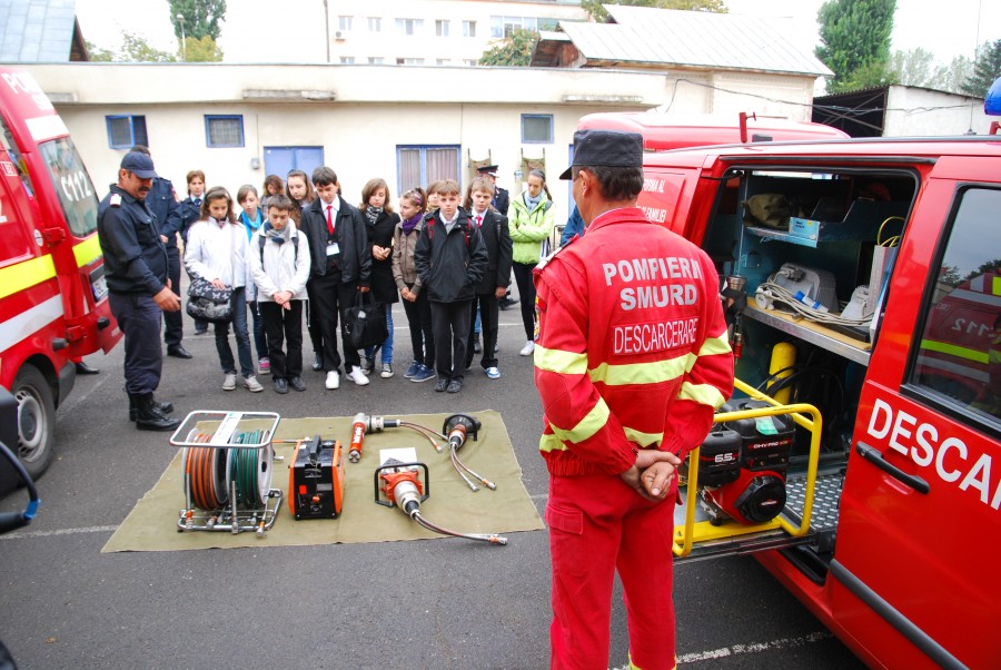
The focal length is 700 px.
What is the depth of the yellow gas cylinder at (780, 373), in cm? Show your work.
Endpoints: (785, 342), (778, 401)
True span ≈ 35.6 cm
Span in the image = √((785 - 778)² + (401 - 342)²) = 59 px
Depth = focal length · true span / span in the image = 700 · 35.6 / 59 = 422.4 cm
